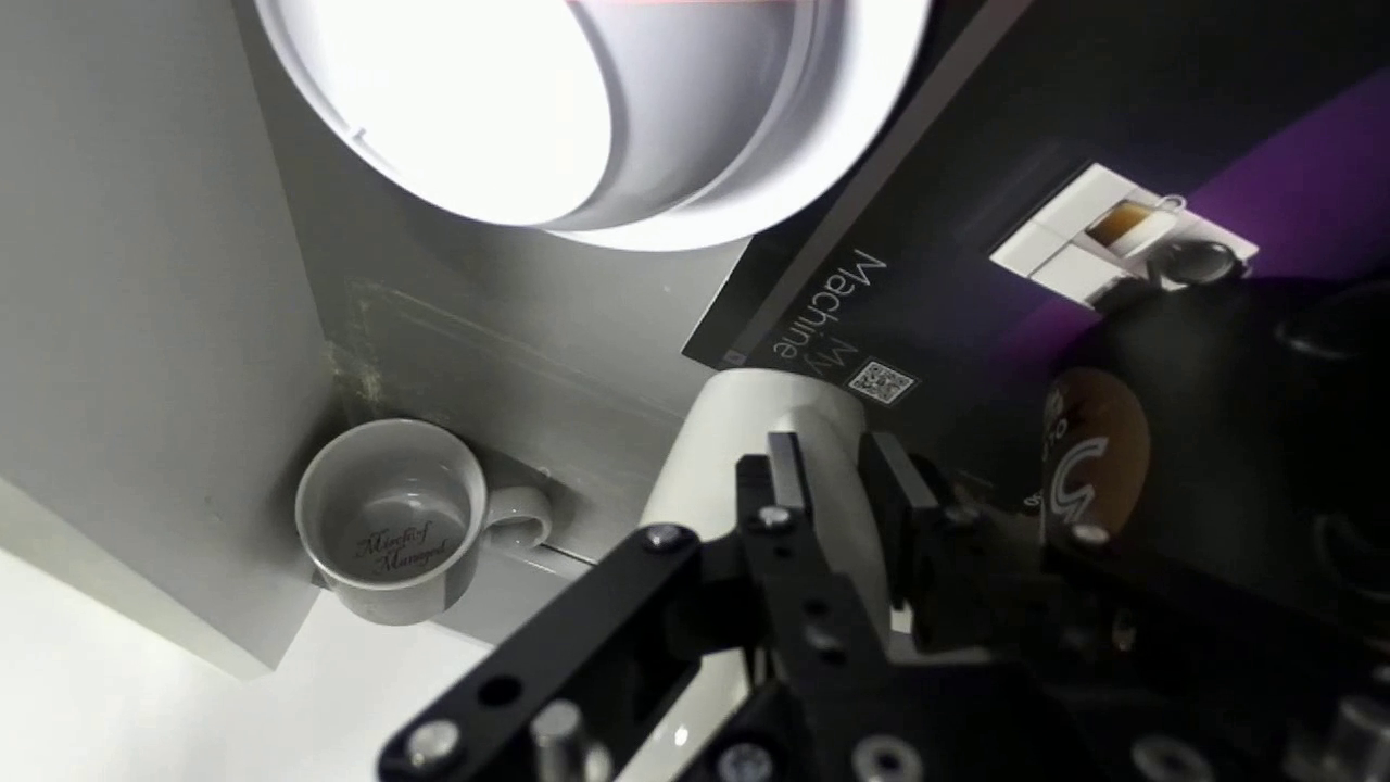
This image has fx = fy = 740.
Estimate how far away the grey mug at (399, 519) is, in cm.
41.2
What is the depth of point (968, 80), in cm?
15.5
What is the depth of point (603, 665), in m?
0.100
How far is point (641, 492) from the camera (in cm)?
38.4
